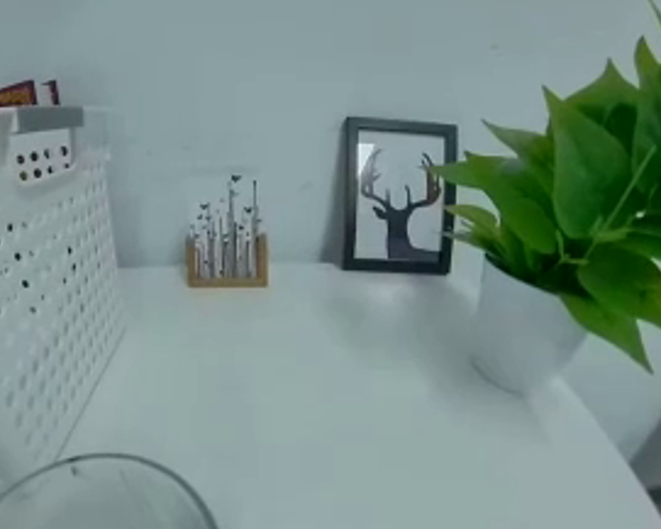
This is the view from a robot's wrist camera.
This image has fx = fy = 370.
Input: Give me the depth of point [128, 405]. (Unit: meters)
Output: Approximately 0.236 m
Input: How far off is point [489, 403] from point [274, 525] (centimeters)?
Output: Approximately 20.5 cm
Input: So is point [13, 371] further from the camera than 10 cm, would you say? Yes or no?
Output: Yes
